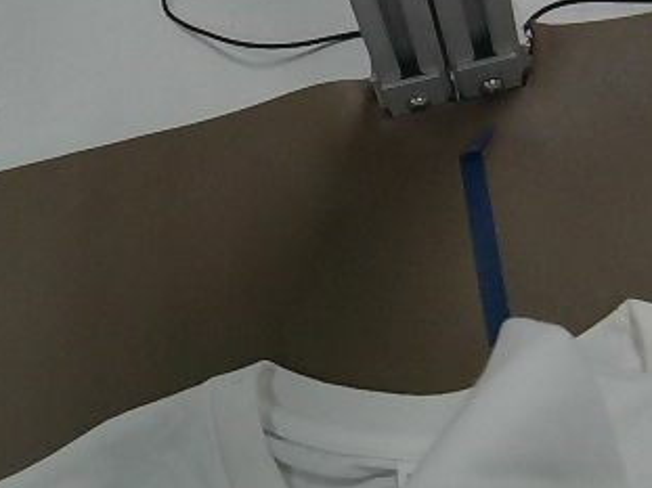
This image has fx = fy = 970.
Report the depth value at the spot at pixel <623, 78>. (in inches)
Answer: 17.3
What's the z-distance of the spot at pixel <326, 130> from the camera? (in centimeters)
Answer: 46.9
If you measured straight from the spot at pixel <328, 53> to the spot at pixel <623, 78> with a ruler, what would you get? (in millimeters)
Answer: 243
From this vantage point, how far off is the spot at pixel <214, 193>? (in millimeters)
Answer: 471
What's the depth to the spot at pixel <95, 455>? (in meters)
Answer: 0.412
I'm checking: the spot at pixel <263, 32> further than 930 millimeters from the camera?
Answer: no
